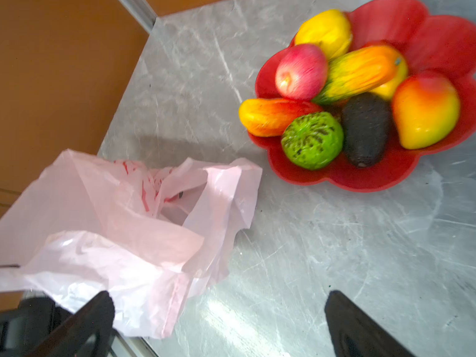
### The gripper should point straight at the red scalloped dish seen at (442, 43). How far must it move in each in-plane direction?
Right 25.3 cm, then up 11.1 cm

### The gripper should point straight at the mango seen at (426, 102). How far must it move in each in-plane direction?
Right 20.5 cm, then up 6.0 cm

### The gripper should point straight at the avocado seen at (367, 111). How far must it move in each in-plane direction?
Right 17.2 cm, then up 4.6 cm

### The gripper should point straight at the lemon seen at (326, 30). How far must it move in each in-plane direction?
Right 13.4 cm, then up 12.7 cm

### how far do I still have to push forward to be even with the avocado seen at (367, 111)
About 18.9 cm

### How far does the TCP still need to travel forward to reach the level of the lemon seen at (326, 30)?
About 25.2 cm

